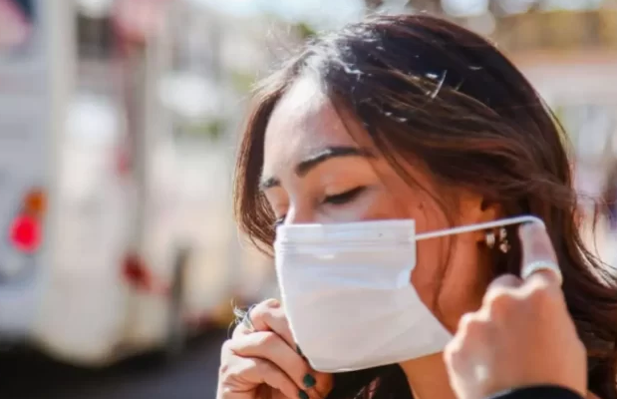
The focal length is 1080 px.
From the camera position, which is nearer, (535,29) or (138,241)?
(138,241)

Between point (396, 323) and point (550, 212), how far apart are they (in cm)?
28

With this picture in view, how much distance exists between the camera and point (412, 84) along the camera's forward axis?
1585 millimetres

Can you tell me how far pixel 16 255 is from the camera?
6290 millimetres

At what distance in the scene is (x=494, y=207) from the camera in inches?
63.1

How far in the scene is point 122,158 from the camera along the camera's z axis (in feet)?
23.9

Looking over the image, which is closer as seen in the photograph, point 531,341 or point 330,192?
point 531,341

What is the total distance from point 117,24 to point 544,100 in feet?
19.0

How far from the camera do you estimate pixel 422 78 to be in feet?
5.20

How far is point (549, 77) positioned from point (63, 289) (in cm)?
1149

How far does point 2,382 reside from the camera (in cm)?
797

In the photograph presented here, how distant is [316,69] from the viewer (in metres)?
1.68

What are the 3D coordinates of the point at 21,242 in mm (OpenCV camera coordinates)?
(-1678, 253, 6287)

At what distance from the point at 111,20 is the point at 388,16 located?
566cm

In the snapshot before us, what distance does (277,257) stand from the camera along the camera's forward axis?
1.74 meters

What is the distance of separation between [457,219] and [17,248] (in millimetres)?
5066

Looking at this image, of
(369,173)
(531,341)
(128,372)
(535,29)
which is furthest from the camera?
(535,29)

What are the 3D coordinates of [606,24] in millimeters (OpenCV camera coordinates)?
(4236, -2487, 15499)

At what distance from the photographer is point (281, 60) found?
1.88 meters

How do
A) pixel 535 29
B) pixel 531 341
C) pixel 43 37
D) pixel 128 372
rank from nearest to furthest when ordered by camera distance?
pixel 531 341, pixel 43 37, pixel 128 372, pixel 535 29

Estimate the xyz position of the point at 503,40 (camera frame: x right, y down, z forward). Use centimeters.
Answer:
(227, -185, 1265)

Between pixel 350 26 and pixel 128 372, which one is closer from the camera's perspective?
pixel 350 26

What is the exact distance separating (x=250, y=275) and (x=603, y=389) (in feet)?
30.1
